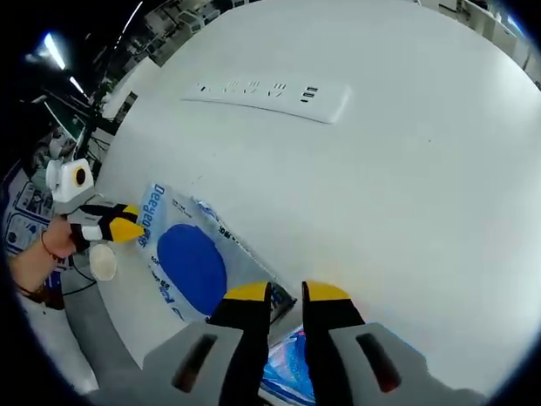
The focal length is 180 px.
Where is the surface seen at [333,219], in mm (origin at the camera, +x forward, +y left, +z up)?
(140, -50, -14)

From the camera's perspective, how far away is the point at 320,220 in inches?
5.69

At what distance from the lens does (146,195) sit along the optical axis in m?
0.196

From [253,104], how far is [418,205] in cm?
21.1

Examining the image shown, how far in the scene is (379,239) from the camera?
4.81 inches

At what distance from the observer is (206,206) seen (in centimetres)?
17.9

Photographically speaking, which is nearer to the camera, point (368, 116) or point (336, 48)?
point (368, 116)

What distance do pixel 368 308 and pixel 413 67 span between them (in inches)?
11.11

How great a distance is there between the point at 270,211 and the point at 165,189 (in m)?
0.138

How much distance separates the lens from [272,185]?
16.9cm

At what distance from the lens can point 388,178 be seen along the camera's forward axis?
12.9 centimetres

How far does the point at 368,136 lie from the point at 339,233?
0.300 feet

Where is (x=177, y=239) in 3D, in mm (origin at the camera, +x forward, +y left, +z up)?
(183, 104, -40)

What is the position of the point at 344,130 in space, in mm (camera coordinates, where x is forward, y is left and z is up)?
(153, -69, 68)

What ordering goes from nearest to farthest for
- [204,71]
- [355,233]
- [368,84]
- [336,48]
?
[355,233]
[368,84]
[336,48]
[204,71]

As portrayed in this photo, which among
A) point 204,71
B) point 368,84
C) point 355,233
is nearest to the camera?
point 355,233

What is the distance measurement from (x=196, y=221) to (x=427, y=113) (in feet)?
0.876

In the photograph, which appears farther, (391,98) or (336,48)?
(336,48)

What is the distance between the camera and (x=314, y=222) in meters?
0.146

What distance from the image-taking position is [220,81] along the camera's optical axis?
0.253m

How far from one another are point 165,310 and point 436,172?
13.73 inches

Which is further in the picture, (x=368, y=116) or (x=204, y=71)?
(x=204, y=71)

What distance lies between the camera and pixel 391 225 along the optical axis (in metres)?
0.120
